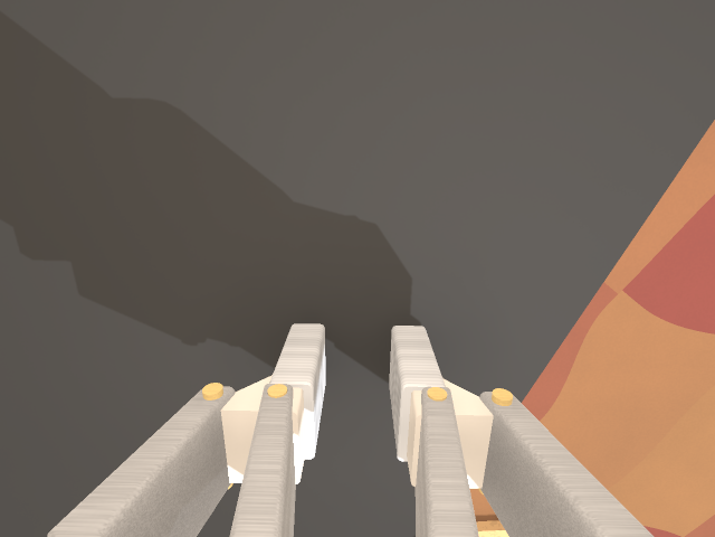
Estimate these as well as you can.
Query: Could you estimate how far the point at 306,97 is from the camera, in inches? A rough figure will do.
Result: 4 in
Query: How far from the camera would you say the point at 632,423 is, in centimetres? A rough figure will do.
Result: 14 cm
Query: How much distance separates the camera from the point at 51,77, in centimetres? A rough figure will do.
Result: 10 cm
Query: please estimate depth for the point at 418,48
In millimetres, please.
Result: 99 mm
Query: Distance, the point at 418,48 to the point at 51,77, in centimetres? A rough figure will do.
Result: 10 cm
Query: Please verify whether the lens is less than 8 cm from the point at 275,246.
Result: No
